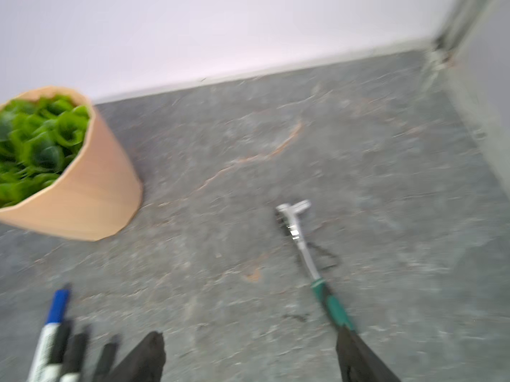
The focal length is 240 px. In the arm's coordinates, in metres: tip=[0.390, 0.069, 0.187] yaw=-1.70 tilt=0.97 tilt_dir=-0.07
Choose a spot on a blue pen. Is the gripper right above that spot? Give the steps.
Blue pen: at (44, 345)
Spot straight below the gripper: (263, 347)
Offset right in the picture ≈ -0.230 m
Offset up in the picture ≈ 0.002 m
Picture right, in the arm's axes = (cos(yaw), sin(yaw)) = (cos(-1.70), sin(-1.70)) = (-0.129, -0.992)
Picture up, in the arm's axes = (-sin(yaw), cos(yaw)) = (0.992, -0.129)
Move = offset right * picture right + offset up * picture up = -0.230 * (-0.129, -0.992) + 0.002 * (0.992, -0.129) = (0.032, 0.228) m
Goal = tip + move = (0.390, 0.069) + (0.032, 0.228) = (0.422, 0.297) m
Distance to move = sqrt(0.032^2 + 0.228^2) = 0.230 m
Lined up (within 0.02 m)? 0.230 >= 0.02, so no
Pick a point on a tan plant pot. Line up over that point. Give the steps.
Tan plant pot: at (87, 205)
Spot straight below the gripper: (263, 347)
Offset right in the picture ≈ -0.165 m
Offset up in the picture ≈ 0.114 m
Picture right, in the arm's axes = (cos(yaw), sin(yaw)) = (cos(-1.70), sin(-1.70)) = (-0.129, -0.992)
Picture up, in the arm's axes = (-sin(yaw), cos(yaw)) = (0.992, -0.129)
Move = offset right * picture right + offset up * picture up = -0.165 * (-0.129, -0.992) + 0.114 * (0.992, -0.129) = (0.134, 0.149) m
Goal = tip + move = (0.390, 0.069) + (0.134, 0.149) = (0.524, 0.218) m
Distance to move = sqrt(0.134^2 + 0.149^2) = 0.200 m
Lined up already (within 0.02 m)? 0.200 >= 0.02, so no
